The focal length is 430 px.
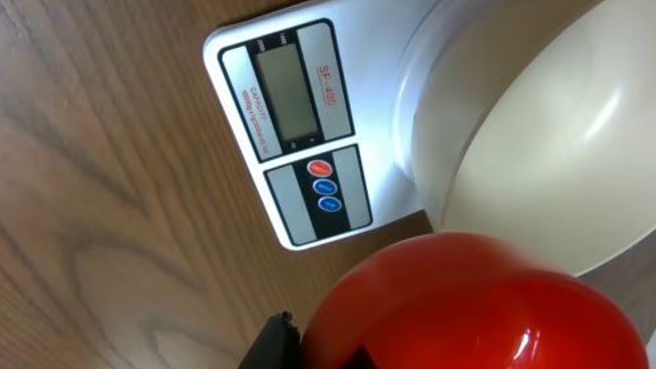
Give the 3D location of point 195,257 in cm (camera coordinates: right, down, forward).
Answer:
(-8.9, 4.9, 28.6)

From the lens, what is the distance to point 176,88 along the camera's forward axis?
215 millimetres

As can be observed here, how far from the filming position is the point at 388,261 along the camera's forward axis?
0.289 feet

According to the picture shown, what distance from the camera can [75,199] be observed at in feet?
0.762

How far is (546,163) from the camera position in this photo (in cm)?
27.3

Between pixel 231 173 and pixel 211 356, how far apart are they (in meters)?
0.183

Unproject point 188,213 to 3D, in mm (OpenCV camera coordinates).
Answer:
(-85, 18, 262)

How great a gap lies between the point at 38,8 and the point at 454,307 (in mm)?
197

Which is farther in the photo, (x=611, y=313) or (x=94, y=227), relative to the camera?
(x=94, y=227)

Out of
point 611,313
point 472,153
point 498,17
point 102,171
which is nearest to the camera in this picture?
point 611,313

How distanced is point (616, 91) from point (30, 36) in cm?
29.7

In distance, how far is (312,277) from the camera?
0.336 metres

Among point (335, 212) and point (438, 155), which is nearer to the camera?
point (438, 155)

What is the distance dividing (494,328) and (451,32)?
150mm

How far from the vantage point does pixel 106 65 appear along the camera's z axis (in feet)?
0.649

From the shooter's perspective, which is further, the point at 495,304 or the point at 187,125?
the point at 187,125

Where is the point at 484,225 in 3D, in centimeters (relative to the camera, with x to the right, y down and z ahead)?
(9.3, 2.5, 26.1)

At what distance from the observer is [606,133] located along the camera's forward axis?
0.858ft

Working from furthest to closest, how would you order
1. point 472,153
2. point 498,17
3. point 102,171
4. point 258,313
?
1. point 258,313
2. point 472,153
3. point 102,171
4. point 498,17

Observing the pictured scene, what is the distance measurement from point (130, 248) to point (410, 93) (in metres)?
0.190

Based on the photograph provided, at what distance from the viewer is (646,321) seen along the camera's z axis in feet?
2.062

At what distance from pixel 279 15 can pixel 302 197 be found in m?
0.108

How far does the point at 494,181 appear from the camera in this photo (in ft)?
0.883
